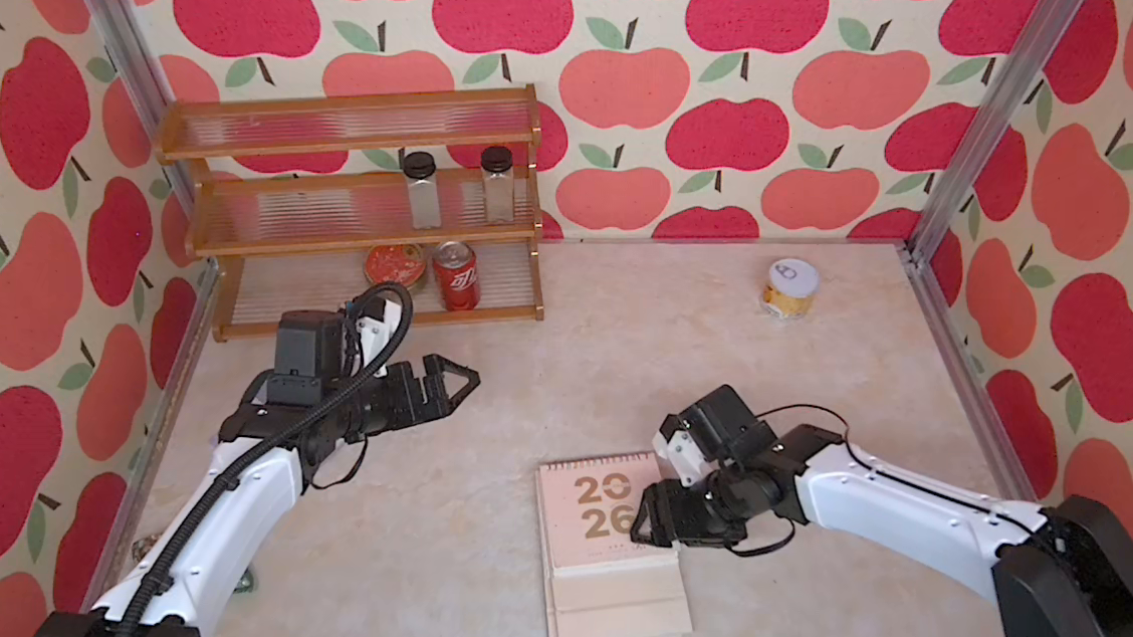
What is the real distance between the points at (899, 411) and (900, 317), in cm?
18.6
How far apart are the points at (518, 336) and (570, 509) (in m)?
0.307
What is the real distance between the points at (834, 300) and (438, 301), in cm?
61.8
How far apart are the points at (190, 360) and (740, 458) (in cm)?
85.3
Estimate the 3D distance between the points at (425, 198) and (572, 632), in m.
0.571
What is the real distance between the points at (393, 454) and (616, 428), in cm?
30.4
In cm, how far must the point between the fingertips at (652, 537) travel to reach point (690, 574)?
6.7
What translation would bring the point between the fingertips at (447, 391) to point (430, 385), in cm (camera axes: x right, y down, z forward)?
-0.6, -1.7, -9.9
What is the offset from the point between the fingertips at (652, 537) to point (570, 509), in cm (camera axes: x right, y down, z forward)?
-9.6, -2.6, 2.4
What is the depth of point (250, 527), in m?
0.528
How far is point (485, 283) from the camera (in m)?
1.173
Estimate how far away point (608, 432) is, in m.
1.009
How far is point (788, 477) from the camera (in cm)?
62.2
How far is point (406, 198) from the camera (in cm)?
99.3
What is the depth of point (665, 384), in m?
1.061
